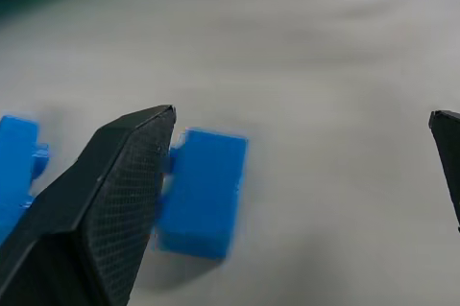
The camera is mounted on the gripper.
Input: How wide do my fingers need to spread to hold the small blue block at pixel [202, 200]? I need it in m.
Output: 0.019
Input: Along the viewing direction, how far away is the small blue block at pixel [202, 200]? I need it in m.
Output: 0.104
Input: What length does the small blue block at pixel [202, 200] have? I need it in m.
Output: 0.035
